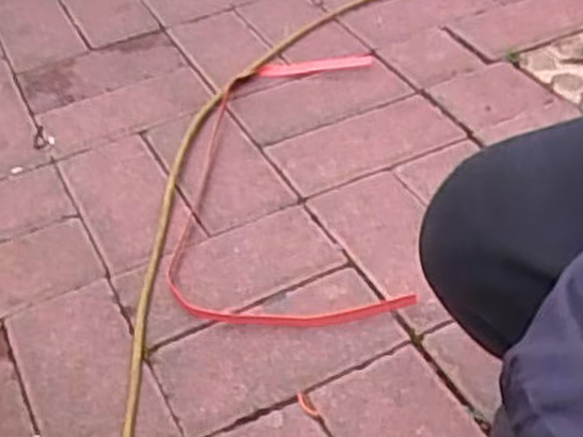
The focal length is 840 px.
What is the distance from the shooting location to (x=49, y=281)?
29.46 inches

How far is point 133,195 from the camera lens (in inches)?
32.73

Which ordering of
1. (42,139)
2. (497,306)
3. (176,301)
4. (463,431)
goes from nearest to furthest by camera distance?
(497,306), (463,431), (176,301), (42,139)

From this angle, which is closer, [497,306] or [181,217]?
[497,306]

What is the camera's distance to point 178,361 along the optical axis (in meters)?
0.675

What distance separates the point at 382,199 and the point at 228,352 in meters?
0.224

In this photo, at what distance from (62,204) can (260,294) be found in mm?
237

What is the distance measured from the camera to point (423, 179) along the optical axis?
0.827m

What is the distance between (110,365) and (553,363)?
453 millimetres

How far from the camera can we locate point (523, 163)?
1.472 feet

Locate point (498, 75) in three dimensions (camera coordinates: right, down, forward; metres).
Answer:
(0.234, -0.162, 0.956)

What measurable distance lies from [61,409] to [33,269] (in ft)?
0.529

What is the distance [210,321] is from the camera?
2.301 feet

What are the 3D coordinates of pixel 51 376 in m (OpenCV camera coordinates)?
(-0.194, 0.128, 0.674)

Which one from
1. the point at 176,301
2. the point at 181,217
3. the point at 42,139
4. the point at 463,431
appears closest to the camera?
the point at 463,431

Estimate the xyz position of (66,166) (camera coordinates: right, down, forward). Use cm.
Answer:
(-23.5, -5.4, 87.0)

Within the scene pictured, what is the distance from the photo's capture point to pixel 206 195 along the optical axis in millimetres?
823

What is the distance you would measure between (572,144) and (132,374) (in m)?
0.393

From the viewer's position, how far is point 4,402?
25.88 inches

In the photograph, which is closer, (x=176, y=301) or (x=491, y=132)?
(x=176, y=301)

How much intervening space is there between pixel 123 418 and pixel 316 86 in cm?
46.2

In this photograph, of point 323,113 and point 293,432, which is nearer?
point 293,432

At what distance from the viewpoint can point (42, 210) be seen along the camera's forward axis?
0.817 meters
